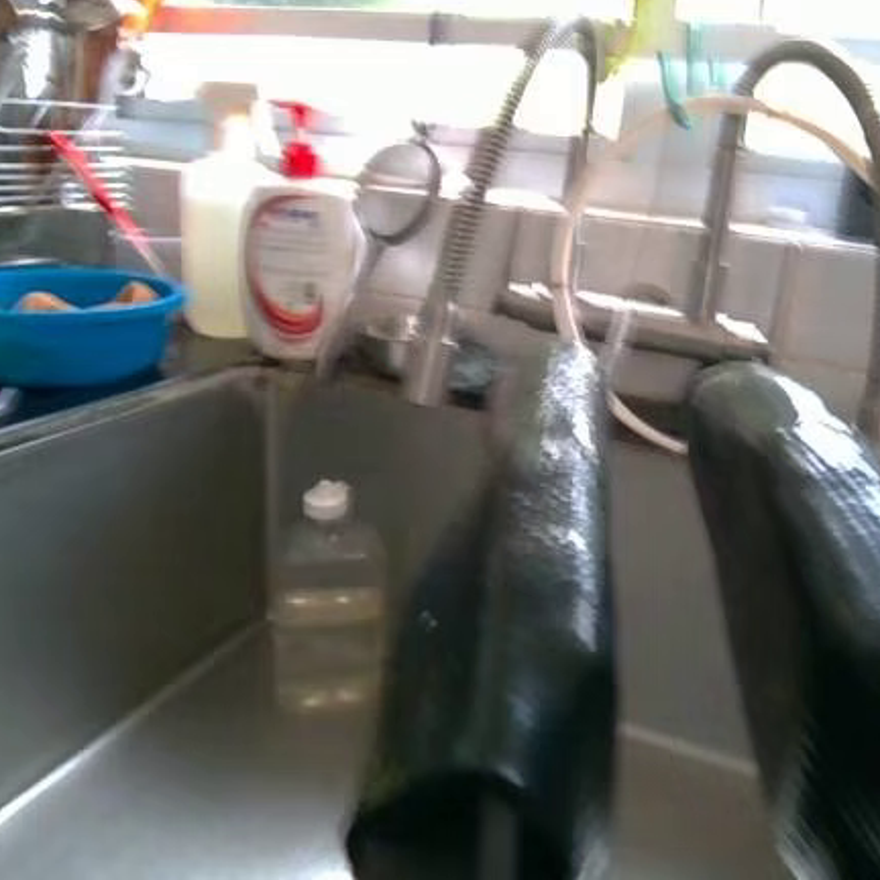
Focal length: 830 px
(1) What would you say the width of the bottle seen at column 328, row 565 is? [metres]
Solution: 0.079 m.
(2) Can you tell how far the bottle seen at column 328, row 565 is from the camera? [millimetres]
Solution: 559 mm.
